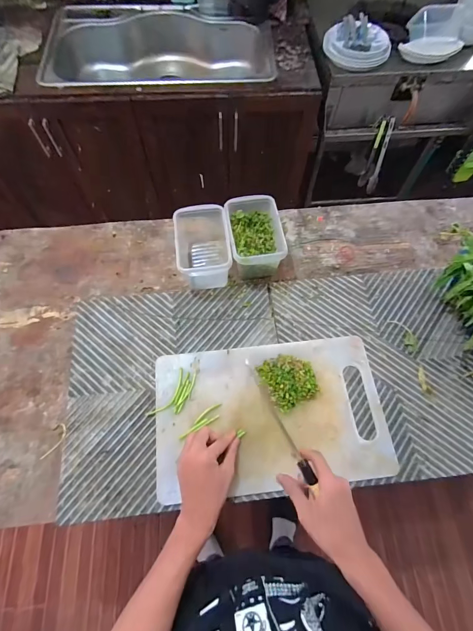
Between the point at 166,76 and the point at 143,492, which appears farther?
the point at 166,76

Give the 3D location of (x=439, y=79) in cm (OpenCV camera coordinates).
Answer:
(72.9, -84.9, 120.8)

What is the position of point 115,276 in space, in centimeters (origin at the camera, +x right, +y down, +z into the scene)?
(-26.6, -8.6, 73.6)

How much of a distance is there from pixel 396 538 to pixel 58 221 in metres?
1.992

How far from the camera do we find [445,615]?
4.037 feet

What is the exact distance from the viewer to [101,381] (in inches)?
24.48

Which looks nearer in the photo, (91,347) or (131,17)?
(91,347)

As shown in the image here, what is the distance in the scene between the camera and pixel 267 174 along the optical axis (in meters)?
1.349

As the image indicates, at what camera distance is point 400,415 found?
0.598 meters

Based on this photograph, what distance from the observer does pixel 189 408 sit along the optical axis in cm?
59.7

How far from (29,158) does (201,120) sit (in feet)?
2.372

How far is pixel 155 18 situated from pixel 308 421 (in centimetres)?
163.9

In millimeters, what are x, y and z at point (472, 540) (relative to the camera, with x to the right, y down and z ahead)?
(948, 902, 1348)

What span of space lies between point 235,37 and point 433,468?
1.685 metres

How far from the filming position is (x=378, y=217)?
795 millimetres

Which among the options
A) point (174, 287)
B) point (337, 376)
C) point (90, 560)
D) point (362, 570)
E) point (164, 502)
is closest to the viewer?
point (362, 570)

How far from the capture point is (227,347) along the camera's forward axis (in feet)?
2.141

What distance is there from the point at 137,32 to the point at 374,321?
5.019 ft

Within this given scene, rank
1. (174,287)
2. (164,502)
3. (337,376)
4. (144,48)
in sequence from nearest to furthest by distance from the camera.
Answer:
(164,502), (337,376), (174,287), (144,48)

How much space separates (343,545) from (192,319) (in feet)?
1.449

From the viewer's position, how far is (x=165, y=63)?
4.822 ft

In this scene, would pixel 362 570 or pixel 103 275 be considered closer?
pixel 362 570

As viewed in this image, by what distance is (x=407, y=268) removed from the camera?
728mm
